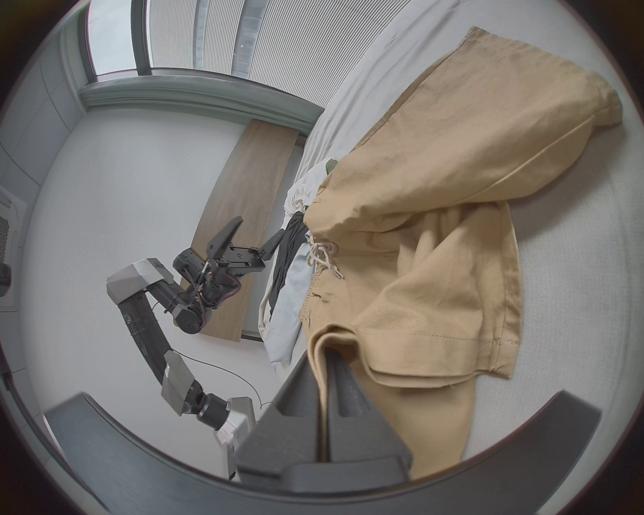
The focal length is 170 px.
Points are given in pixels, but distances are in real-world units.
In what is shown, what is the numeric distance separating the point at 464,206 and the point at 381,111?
29.2cm

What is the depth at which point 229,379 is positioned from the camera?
30.75 inches

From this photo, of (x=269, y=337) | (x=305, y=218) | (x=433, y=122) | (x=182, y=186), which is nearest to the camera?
(x=433, y=122)

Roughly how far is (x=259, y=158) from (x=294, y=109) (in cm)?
43.6

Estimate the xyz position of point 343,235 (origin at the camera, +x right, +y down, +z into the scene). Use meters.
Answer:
(0.026, -0.027, 0.204)

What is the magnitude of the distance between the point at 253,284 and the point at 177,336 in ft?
1.737

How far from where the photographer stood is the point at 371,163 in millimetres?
234

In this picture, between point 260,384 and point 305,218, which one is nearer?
point 305,218

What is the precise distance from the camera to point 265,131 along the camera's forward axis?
1078 millimetres

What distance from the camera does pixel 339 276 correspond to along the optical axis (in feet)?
0.883

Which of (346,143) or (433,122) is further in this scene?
(346,143)

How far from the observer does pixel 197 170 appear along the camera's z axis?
926mm

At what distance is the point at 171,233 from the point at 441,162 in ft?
3.983

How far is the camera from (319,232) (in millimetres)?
237

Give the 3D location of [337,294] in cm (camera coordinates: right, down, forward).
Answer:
(2.4, 5.3, 25.8)

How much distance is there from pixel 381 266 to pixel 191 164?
1.360 metres

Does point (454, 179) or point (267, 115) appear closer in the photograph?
point (454, 179)

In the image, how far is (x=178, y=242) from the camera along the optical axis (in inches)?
32.88

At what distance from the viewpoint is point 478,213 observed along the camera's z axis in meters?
0.092

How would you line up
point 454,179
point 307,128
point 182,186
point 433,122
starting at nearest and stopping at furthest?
1. point 454,179
2. point 433,122
3. point 182,186
4. point 307,128

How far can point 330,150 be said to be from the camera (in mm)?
508

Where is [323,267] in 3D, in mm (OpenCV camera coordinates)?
(3, 16, 313)

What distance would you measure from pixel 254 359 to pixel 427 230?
104.2 cm
